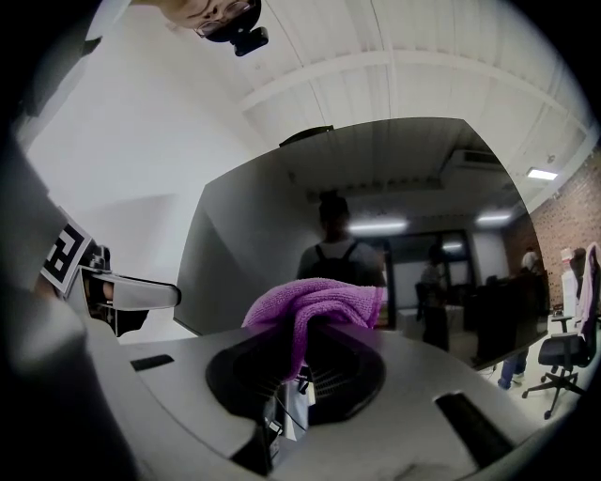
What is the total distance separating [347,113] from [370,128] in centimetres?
133.4

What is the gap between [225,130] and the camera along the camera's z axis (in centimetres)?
91.0

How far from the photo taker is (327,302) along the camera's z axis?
8.9cm

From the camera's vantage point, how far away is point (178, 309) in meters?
0.441

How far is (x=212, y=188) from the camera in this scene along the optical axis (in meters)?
0.608

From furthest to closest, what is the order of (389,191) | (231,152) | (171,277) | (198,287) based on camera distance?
(231,152)
(171,277)
(198,287)
(389,191)

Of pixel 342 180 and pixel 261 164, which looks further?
pixel 261 164

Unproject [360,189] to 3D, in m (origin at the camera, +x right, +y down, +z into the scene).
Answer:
(0.129, -0.115, 0.288)

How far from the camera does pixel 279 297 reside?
9.6 cm

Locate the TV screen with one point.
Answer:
(394, 235)

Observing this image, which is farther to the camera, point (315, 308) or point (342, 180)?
point (342, 180)

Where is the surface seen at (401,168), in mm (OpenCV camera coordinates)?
(232, -169, 267)

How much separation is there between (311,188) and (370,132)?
265 mm

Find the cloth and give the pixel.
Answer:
(315, 305)

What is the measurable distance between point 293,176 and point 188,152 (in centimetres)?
81.8

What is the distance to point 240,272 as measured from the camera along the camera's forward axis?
1.131ft

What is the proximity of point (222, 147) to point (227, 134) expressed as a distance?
16.5 cm

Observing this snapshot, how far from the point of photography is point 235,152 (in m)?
1.023

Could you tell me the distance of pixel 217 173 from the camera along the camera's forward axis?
873 millimetres
